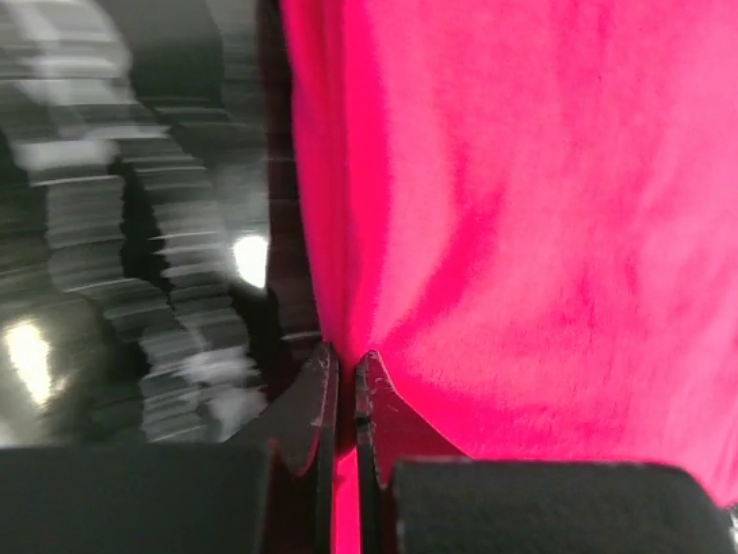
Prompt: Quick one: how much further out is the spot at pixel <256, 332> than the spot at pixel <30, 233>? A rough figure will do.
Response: 3 centimetres

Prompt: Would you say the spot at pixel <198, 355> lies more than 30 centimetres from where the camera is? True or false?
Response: false

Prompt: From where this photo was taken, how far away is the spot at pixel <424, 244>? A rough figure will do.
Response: 16 centimetres

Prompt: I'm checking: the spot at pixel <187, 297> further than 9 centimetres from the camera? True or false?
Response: true

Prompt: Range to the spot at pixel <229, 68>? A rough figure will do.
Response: 14 centimetres

